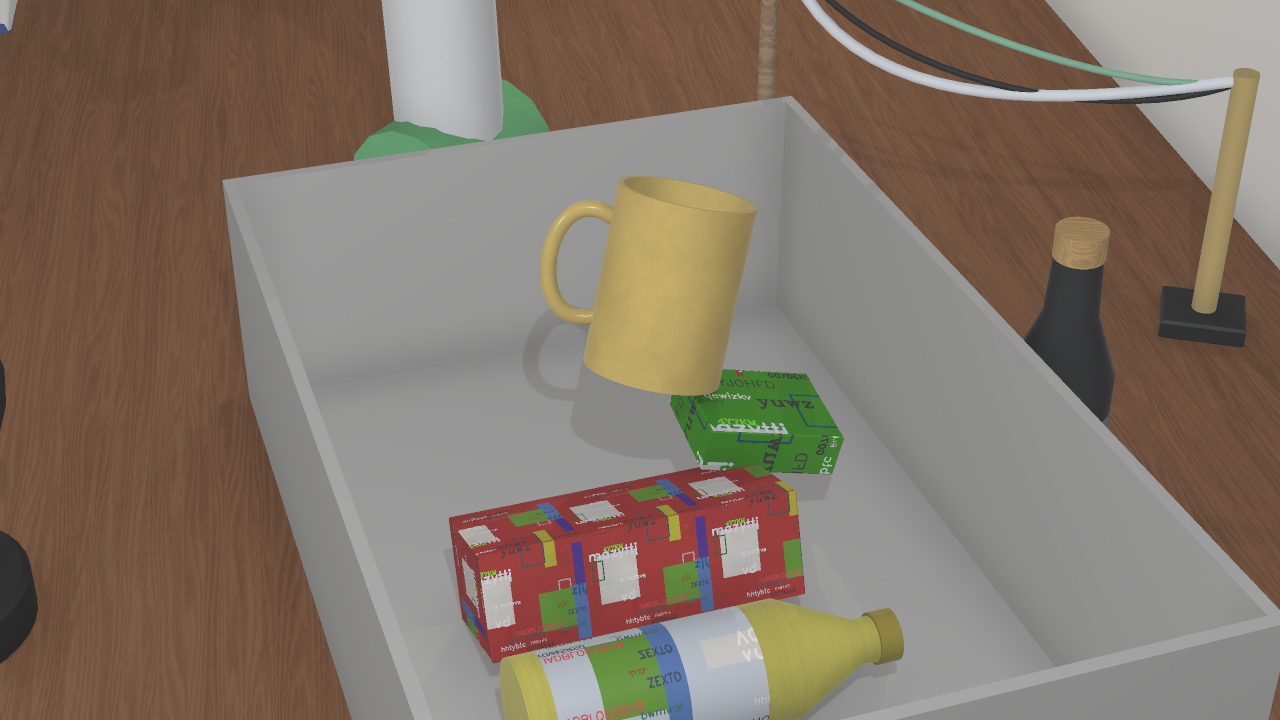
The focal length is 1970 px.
**Question:** How far does the camera sit from the bottle at [701, 666] (centimeters)?
**Answer:** 104.4 cm.

**Question:** i need the depth for the box at [760, 424]
(Unit: centimeters)
**Answer:** 118.7 cm.

**Question:** depth of the spot at [897, 276]
(Unit: centimeters)
**Answer:** 125.3 cm.

**Question:** What's the spatial distance between the mug at [659, 283] and the bottle at [701, 666] (centimeters)?
**Answer:** 22.9 cm.

**Question:** What's the distance from my viewpoint to the spot at [427, 41] (centimeters)?
**Answer:** 135.6 cm.

**Question:** What's the distance from my viewpoint to the mug at [659, 283] (centimeters)?
**Answer:** 114.2 cm.

